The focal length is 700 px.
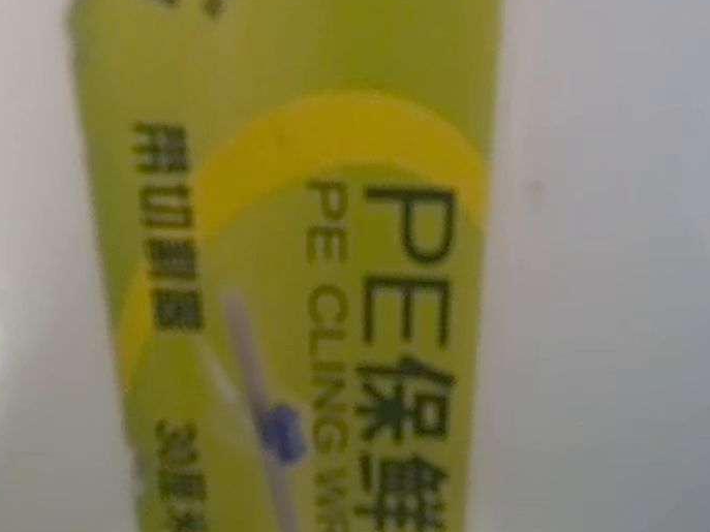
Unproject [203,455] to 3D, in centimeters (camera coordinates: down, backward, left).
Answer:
(1.6, -6.6, 1.4)

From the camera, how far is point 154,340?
0.202 feet

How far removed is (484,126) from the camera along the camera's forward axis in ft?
0.173

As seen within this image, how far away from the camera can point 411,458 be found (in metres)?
0.066

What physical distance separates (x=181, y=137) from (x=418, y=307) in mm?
23

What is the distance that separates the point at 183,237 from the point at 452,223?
0.073ft

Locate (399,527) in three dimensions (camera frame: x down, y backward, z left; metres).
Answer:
(0.022, -0.069, -0.004)

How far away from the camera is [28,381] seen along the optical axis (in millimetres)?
64

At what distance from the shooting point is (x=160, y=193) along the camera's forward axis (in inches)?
2.21

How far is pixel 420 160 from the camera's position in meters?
0.054

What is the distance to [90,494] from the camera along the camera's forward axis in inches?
2.71

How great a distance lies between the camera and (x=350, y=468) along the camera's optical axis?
66mm

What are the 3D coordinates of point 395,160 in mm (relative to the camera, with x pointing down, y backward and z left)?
(-8, -54, -3)

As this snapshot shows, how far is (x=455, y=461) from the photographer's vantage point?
6.6cm
